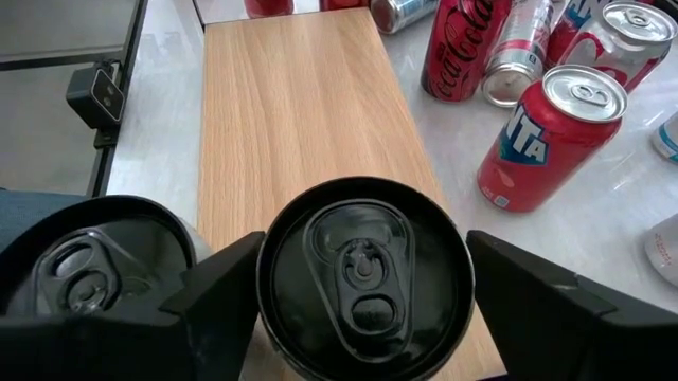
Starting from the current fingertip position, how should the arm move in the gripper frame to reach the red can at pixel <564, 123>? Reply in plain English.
0.138 metres right, 0.017 metres up and 0.131 metres forward in the gripper frame.
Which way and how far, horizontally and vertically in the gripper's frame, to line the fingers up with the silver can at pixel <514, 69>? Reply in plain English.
The sideways and vertical offset from the gripper's axis to the silver can at pixel <514, 69> is 0.167 metres right and 0.047 metres up.
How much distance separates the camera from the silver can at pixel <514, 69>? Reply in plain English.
I'd estimate 0.347 metres.
